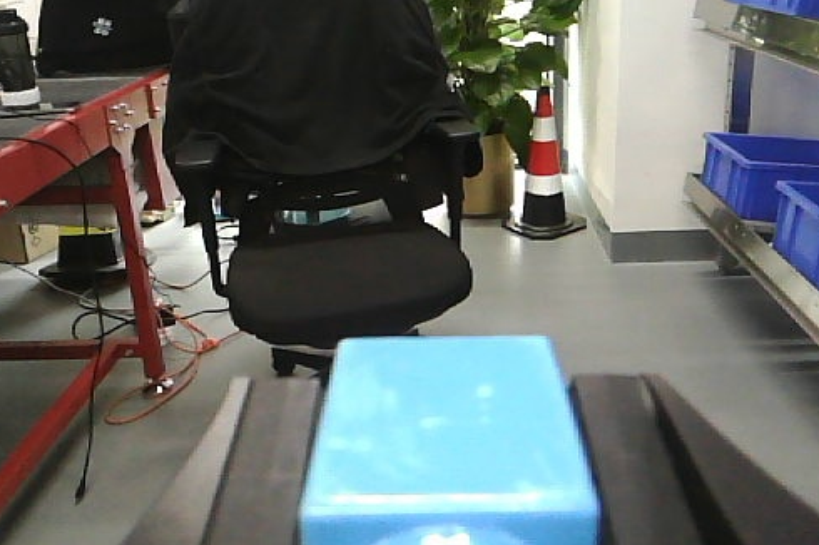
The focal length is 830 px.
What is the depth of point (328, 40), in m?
1.871
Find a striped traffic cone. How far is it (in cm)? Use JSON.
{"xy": [545, 221], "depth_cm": 291.8}
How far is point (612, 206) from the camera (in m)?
2.611
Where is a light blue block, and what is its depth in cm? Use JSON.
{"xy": [452, 507], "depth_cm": 7.8}
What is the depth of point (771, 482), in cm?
8.5
